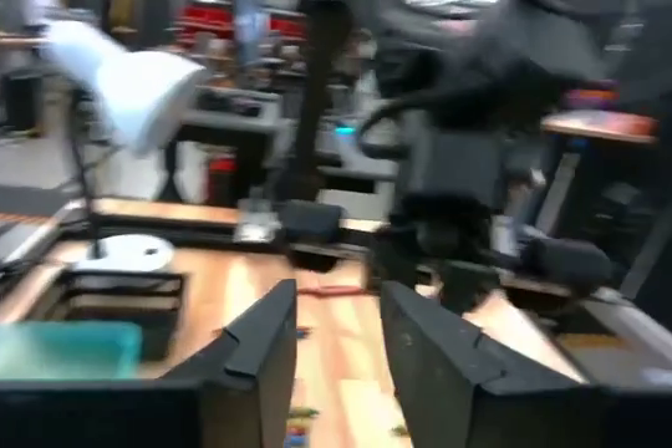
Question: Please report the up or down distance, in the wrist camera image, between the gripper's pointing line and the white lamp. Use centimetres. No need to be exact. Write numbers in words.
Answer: Five centimetres up.

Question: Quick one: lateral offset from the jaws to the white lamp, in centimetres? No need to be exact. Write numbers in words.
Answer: Eighteen centimetres left.

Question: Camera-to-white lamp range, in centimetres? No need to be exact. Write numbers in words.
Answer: Forty-two centimetres.

